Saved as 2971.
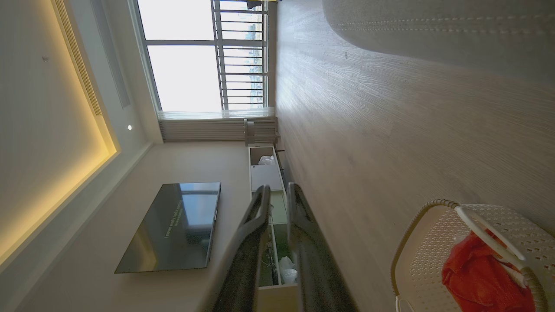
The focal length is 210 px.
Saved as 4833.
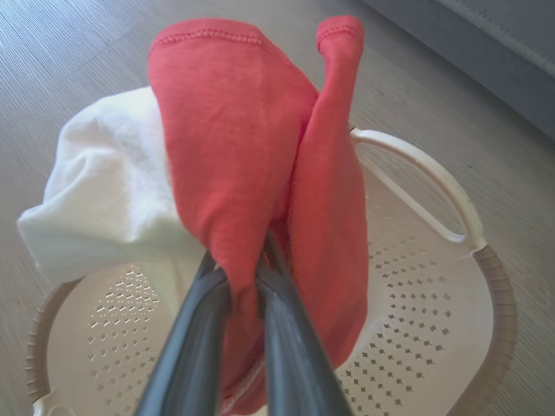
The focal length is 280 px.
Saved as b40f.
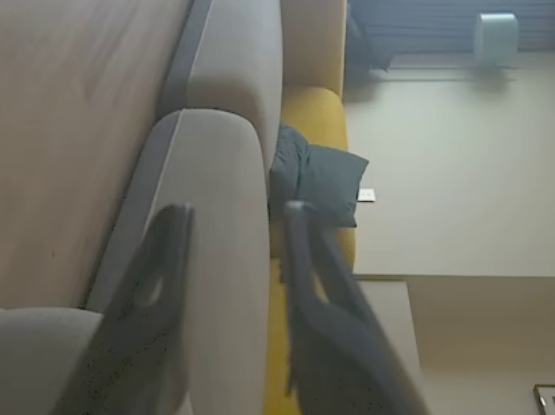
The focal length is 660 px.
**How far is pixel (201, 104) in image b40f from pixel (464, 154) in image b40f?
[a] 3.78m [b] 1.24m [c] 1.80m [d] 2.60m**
c

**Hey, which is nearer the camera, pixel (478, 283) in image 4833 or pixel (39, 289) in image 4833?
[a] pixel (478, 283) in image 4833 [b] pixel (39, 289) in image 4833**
a

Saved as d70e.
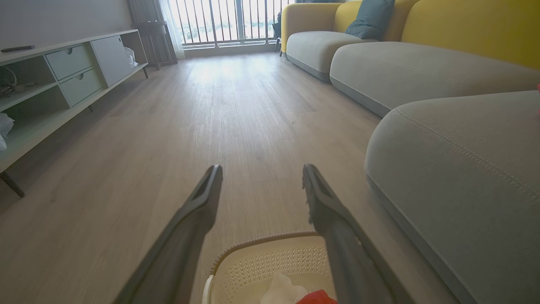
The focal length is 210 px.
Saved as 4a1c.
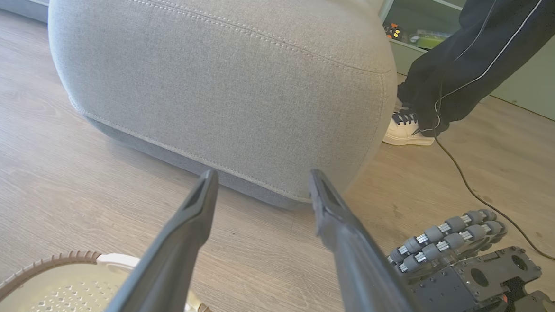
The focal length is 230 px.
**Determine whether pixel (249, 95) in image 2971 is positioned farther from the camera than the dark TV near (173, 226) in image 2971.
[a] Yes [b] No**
a

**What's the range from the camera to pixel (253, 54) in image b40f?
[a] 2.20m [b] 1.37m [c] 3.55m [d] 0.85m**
a

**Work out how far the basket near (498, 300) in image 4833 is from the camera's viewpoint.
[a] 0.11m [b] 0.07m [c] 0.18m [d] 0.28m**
c

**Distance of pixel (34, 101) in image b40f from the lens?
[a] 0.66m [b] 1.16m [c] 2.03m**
b

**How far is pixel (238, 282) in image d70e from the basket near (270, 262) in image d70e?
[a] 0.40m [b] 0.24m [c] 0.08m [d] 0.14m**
c

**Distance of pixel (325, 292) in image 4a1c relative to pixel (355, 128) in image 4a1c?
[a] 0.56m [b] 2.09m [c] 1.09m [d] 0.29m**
d

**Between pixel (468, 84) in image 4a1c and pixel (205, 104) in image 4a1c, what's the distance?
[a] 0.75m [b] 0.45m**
a

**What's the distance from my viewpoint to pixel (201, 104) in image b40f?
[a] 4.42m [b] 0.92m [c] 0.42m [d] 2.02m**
d

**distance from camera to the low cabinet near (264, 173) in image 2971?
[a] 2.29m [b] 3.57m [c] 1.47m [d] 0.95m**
a

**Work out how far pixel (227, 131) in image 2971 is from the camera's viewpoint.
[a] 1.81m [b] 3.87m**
b

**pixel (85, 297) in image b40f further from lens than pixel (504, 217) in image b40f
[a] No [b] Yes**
a

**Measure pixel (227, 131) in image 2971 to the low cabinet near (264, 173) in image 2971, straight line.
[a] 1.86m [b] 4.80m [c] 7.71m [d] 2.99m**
a

